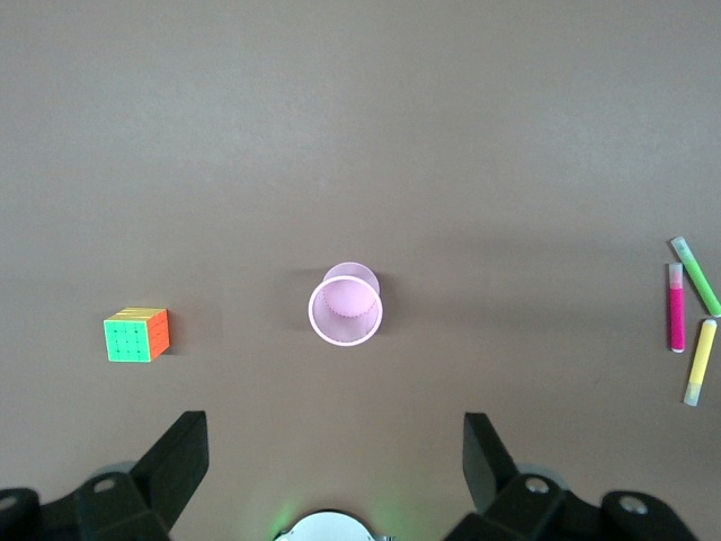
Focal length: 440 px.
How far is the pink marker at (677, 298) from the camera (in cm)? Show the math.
True size ~ 13.0 cm
Opposite edges: (677, 263), (677, 352)
Apparent size = 352 - 263 = 89 px
Depth = focal length * true size / apparent size = 440 * 13.0 / 89 = 64.3 cm
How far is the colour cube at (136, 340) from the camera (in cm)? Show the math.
True size ~ 7.7 cm
Opposite edges: (135, 308), (138, 361)
Apparent size = sqrt((138 - 135)**2 + (361 - 308)**2) = 53 px
Depth = focal length * true size / apparent size = 440 * 7.7 / 53 = 63.9 cm
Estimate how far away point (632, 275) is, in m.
0.61
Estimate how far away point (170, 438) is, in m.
0.13
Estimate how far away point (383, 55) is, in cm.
56.1
